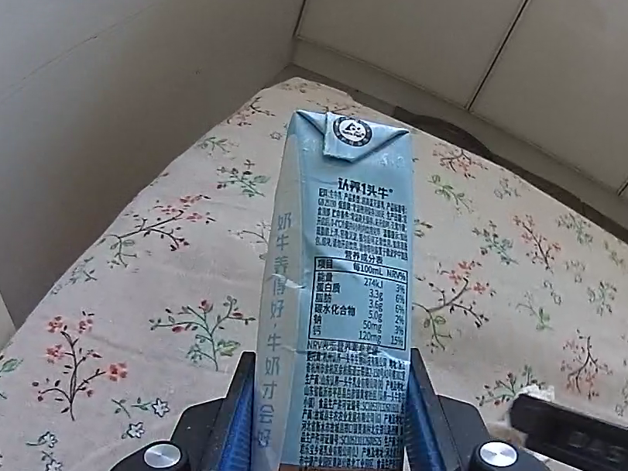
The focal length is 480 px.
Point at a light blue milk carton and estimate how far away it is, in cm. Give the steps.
Pixel: (334, 304)
Edges: (257, 345), (408, 354)
Size in the image = √((408 − 257)² + (354 − 345)²) = 151 px
Actual size ≈ 3.3 cm
Depth = focal length × actual size / size in the image = 480 × 3.3 / 151 = 10.5 cm
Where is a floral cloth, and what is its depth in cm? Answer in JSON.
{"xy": [524, 293], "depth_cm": 34.1}
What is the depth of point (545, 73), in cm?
83.0
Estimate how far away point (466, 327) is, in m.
0.30
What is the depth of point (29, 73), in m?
0.30
